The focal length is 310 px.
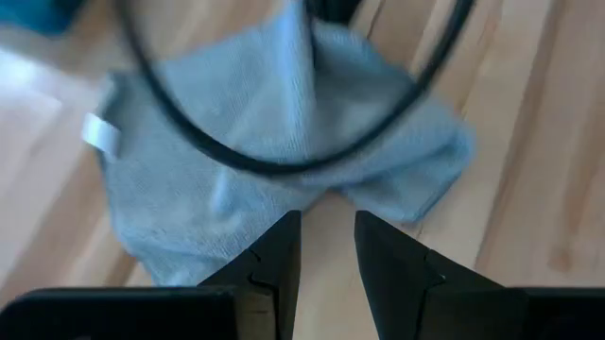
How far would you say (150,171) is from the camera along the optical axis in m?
0.234

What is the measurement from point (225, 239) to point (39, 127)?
0.192 metres

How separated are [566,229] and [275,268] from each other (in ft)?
0.770

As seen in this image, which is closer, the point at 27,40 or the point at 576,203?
the point at 576,203

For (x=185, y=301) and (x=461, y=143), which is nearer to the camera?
(x=185, y=301)

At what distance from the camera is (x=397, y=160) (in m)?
0.214

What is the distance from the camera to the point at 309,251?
21.5cm

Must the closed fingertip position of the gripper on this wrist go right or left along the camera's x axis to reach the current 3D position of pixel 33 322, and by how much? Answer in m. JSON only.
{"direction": "left", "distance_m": 0.041}

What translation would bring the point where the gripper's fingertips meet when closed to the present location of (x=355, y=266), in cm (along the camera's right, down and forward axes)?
(2.5, 4.6, 10.1)

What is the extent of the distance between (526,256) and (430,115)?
115mm

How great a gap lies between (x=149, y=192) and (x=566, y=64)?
1.104 feet

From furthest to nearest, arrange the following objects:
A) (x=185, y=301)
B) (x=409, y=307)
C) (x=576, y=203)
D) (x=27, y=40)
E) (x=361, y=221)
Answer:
(x=27, y=40), (x=576, y=203), (x=361, y=221), (x=409, y=307), (x=185, y=301)

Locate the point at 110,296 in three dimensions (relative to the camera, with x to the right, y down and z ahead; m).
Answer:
(-0.022, 0.014, 0.034)

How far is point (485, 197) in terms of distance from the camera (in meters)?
0.216

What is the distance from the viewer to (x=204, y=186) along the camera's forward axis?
0.744 ft

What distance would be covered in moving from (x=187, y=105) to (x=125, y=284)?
14.2cm

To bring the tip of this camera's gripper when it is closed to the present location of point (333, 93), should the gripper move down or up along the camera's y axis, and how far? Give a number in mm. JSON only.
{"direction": "up", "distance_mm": 79}

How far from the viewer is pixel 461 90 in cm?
23.7

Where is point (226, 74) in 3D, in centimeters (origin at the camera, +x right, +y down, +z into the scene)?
(-6.4, -8.1, 25.0)

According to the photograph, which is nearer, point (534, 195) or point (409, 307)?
point (409, 307)

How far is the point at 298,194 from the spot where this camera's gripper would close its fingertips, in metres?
0.108

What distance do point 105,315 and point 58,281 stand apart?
25.2 cm

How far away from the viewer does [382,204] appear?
0.217 meters

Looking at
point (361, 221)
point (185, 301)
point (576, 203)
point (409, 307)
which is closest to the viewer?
point (185, 301)

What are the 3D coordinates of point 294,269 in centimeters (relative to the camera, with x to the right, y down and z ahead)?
(-0.3, 2.6, 8.1)

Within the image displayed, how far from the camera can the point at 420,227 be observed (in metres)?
0.214

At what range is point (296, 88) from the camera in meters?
0.222
